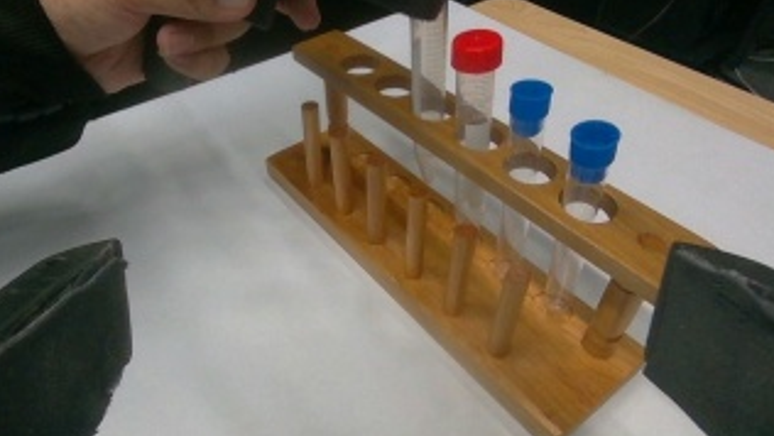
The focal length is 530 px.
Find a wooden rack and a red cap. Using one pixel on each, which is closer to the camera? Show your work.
Wooden rack: at (552, 361), depth ≈ 24.5 cm
Red cap: at (476, 42), depth ≈ 21.9 cm
Depths: 21.9 < 24.5
Answer: red cap
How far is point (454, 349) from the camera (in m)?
0.26
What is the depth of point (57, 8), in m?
0.23
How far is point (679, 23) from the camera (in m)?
1.34
